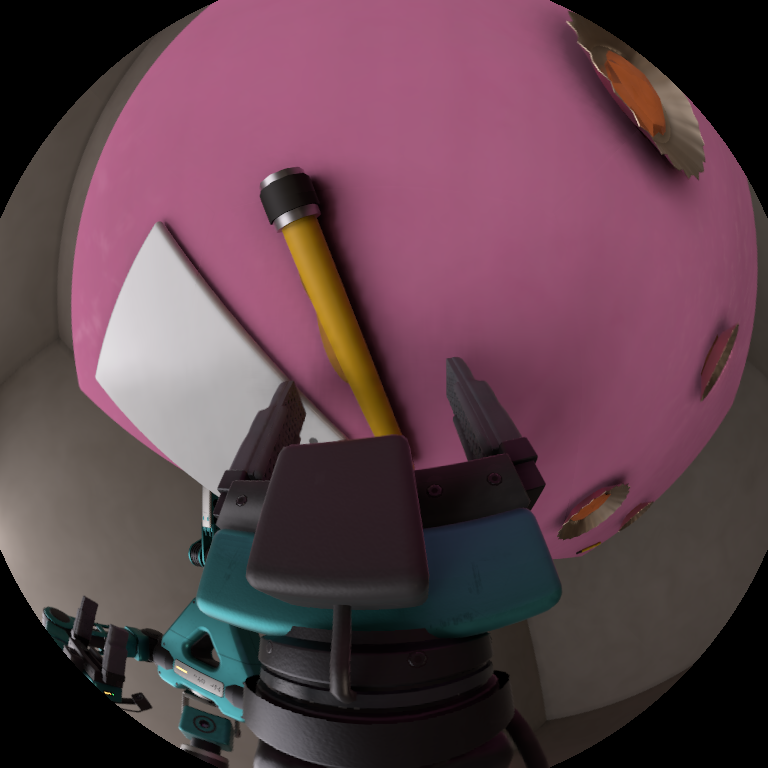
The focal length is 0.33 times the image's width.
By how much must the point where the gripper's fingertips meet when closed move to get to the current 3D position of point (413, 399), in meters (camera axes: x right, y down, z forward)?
(0.030, 0.010, 0.033)

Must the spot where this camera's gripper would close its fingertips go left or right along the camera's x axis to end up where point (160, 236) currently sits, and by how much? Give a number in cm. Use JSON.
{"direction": "left", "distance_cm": 14.4}

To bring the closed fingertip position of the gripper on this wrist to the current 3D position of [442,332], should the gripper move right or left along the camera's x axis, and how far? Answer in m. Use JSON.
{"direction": "right", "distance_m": 0.047}

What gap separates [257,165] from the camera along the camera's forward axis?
0.314 ft

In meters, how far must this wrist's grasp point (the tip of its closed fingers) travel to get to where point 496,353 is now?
0.10

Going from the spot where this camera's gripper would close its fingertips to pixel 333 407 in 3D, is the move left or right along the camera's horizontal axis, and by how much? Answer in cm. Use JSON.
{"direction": "left", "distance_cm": 3.1}

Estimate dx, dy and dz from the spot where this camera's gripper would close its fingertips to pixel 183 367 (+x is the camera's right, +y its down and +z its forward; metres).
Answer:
(-0.152, -0.015, -0.002)

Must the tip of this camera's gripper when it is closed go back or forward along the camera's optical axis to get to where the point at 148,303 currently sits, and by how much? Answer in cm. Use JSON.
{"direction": "back", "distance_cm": 3.3}

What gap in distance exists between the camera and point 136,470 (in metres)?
0.88

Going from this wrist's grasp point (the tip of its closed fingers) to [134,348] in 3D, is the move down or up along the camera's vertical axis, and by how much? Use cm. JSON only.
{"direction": "up", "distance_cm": 3.4}

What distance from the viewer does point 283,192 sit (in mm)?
91

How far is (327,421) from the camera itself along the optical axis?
193mm

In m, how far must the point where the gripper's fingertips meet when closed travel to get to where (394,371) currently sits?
0.03

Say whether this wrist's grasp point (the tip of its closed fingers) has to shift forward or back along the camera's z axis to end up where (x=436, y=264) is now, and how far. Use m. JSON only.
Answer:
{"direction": "back", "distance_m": 0.020}

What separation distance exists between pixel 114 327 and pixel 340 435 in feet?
0.78

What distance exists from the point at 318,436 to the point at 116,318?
21.9 cm

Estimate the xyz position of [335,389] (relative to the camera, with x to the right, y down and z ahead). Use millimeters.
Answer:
(-36, 4, 183)

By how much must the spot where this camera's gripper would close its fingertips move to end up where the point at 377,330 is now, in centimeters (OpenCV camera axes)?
(0.4, -3.7, 0.2)

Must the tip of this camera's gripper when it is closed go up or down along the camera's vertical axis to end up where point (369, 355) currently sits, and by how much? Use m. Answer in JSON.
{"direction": "up", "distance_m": 0.020}

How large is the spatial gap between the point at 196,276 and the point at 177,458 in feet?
0.72
